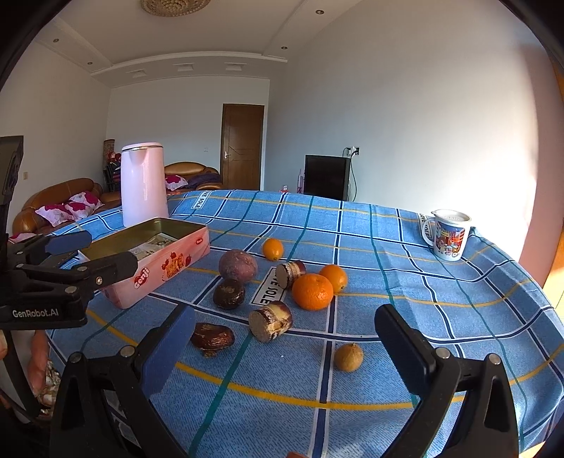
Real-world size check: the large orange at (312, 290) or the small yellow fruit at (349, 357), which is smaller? The small yellow fruit.
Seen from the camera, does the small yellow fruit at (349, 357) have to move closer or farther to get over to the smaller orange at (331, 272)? Farther.
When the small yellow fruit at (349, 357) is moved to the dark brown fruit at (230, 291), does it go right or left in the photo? Left.
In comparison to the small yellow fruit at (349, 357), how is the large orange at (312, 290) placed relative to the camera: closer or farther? Farther.
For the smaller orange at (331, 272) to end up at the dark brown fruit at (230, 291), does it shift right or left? Left.
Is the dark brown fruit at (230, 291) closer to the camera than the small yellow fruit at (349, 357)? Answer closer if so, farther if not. Farther.
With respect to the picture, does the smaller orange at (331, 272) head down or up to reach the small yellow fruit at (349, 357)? Down.
